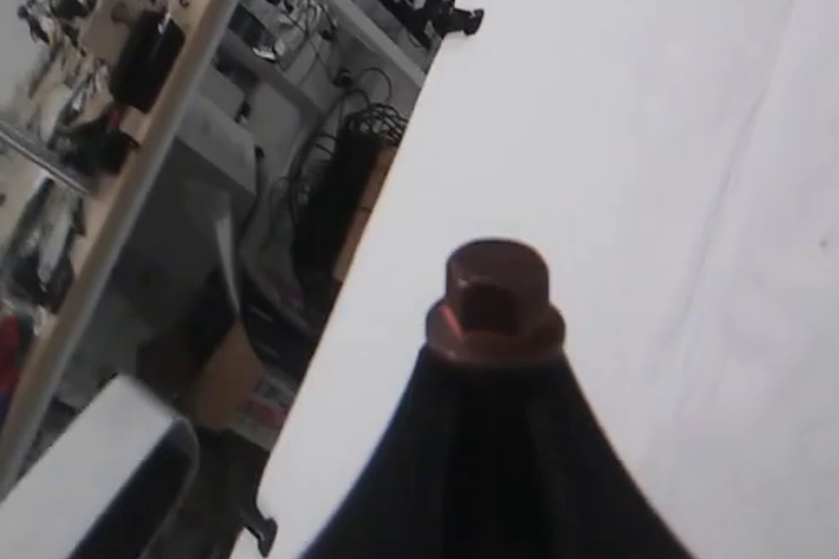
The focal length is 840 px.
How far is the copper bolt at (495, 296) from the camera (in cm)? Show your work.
Physical size ≈ 1.6 cm
Edge pixels: (495, 240), (495, 366)
Size in pixels = 366 - 240 = 126 px
Depth = focal length × physical size / size in pixels = 840 × 1.6 / 126 = 10.7 cm
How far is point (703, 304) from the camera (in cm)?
45.8
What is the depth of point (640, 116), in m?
0.565
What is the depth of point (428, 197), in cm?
69.5
